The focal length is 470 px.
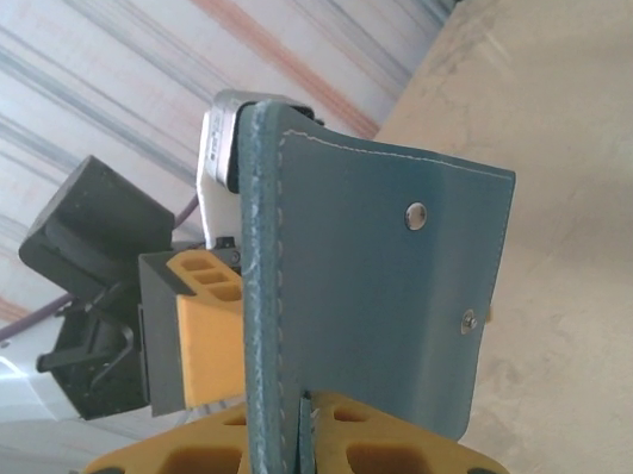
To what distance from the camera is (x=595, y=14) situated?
19.95 inches

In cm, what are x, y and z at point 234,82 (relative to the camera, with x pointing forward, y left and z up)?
(69.3, 12.2, 22.9)

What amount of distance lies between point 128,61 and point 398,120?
0.393 metres

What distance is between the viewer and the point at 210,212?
0.708ft

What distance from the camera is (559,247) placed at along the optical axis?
0.402 meters

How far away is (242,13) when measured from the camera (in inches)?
26.52

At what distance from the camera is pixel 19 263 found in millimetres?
626

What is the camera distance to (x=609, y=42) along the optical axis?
472 mm

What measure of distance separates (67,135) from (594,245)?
24.40 inches

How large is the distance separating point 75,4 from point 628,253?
2.166 ft

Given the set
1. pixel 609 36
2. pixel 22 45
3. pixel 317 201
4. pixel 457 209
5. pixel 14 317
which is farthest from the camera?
pixel 14 317

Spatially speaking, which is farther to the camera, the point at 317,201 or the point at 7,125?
the point at 7,125

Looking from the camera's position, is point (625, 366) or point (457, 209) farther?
point (625, 366)

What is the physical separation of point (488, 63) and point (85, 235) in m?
0.545

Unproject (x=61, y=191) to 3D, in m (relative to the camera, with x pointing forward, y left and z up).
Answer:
(0.254, 0.142, 0.026)

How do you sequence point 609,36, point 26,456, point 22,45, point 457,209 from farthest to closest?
point 22,45
point 609,36
point 26,456
point 457,209

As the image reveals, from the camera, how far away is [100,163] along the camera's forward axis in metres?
0.247

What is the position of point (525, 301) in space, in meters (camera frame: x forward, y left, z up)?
(0.401, -0.175, -0.055)

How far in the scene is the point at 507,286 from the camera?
0.421 metres

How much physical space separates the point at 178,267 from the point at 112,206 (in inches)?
4.41

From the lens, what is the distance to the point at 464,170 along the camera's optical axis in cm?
13.5

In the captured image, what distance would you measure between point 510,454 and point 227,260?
273mm

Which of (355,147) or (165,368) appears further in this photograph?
(165,368)
